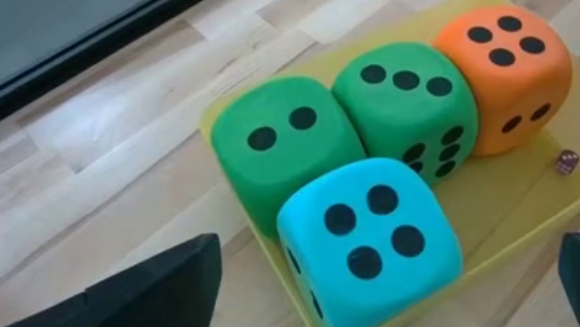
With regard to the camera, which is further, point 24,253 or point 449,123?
point 24,253

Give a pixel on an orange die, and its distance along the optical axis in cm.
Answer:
(507, 54), 29.7 cm

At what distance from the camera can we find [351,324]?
0.22 metres

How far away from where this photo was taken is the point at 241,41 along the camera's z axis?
0.45 metres

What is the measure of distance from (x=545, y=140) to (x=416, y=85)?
0.455 feet

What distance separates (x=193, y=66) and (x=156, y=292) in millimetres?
381

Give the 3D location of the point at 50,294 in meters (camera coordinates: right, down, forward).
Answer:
(-0.159, 0.088, 0.338)

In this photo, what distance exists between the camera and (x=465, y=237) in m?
0.32

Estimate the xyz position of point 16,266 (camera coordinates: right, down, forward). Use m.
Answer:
(-0.188, 0.072, 0.353)

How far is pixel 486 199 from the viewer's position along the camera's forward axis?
33.1 centimetres

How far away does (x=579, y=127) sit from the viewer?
354 millimetres

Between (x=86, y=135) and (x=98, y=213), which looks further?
(x=86, y=135)

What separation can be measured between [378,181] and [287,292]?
0.11m

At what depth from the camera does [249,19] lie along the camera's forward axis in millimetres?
468

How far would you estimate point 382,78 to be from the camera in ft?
0.98

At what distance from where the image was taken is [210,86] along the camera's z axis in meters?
0.42

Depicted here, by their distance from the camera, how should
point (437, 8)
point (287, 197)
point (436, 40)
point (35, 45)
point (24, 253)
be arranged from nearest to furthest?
point (287, 197) → point (436, 40) → point (24, 253) → point (437, 8) → point (35, 45)

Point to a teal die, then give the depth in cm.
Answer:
(369,237), 23.3 cm

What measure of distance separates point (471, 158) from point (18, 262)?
337 mm
